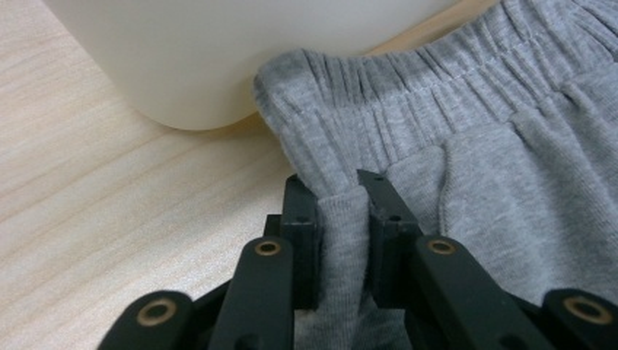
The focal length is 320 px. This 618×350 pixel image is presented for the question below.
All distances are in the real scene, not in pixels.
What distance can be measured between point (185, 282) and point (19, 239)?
0.061 metres

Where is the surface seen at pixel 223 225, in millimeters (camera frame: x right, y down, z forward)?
(-31, 18, 114)

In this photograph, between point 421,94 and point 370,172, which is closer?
point 370,172

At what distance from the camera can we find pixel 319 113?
94 millimetres

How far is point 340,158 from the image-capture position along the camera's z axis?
0.091m

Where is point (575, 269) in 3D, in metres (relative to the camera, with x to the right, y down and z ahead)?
(0.077, 0.027, 0.091)

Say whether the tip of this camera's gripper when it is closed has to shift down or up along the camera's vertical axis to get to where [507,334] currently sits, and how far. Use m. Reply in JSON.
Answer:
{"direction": "down", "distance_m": 0.017}

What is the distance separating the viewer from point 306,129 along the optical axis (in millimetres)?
90

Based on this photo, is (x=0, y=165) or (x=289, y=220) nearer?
(x=289, y=220)

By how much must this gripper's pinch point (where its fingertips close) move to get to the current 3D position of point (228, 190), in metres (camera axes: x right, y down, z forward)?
(-0.040, -0.002, 0.006)

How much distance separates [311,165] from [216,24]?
0.041 meters

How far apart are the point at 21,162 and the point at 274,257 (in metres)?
0.120

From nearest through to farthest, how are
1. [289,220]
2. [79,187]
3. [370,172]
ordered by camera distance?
[289,220], [370,172], [79,187]

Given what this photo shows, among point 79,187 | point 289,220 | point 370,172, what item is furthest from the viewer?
point 79,187

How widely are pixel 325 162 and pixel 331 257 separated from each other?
25 millimetres

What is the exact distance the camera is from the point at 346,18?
0.315 feet

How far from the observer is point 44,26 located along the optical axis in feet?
0.494

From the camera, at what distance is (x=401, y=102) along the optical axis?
0.116m

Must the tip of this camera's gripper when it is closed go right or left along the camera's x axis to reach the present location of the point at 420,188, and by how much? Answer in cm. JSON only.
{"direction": "right", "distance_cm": 2.5}

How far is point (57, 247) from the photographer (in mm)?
109

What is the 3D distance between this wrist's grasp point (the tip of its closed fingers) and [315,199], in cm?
3.1

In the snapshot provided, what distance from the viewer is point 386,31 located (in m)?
0.127

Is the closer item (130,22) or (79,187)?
(130,22)

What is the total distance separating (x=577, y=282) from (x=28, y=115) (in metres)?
0.205

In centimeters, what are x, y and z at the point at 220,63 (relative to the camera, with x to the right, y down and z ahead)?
(-2.7, -3.5, 9.8)

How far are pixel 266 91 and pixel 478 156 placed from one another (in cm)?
7.1

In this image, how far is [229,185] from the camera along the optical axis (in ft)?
0.396
